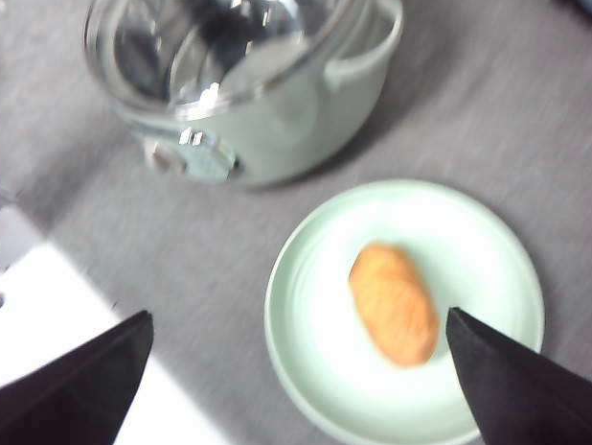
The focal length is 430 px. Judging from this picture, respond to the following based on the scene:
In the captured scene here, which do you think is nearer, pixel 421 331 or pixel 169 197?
pixel 421 331

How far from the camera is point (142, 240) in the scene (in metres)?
0.449

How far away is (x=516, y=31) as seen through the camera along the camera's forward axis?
0.400 meters

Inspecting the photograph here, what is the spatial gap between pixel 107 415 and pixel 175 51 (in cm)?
41.8

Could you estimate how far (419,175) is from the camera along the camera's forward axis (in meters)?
0.381

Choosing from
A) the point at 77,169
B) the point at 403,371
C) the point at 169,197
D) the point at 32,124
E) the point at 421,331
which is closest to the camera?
the point at 421,331

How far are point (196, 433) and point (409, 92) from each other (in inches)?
14.07

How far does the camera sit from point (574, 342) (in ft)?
0.992

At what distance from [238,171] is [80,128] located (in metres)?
0.285

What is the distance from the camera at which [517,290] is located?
31.1 centimetres

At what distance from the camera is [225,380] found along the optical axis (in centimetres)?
37.0

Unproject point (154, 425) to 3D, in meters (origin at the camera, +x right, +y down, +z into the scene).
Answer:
(-0.121, 0.173, 0.375)

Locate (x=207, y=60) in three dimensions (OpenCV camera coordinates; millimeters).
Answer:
(-94, -172, 463)

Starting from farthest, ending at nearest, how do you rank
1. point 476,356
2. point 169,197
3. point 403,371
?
1. point 169,197
2. point 403,371
3. point 476,356

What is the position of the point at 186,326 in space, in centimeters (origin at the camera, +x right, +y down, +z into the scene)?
(-10.0, 9.5, 39.9)

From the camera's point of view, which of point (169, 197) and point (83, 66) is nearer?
point (169, 197)

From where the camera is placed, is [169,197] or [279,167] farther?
[169,197]

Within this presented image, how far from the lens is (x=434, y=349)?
1.061 ft

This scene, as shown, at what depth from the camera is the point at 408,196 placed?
0.355 meters

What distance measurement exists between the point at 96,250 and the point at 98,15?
0.229m

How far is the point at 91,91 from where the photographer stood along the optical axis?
1.829 feet

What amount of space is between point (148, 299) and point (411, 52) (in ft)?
1.158

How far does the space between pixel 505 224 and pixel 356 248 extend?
0.389 ft
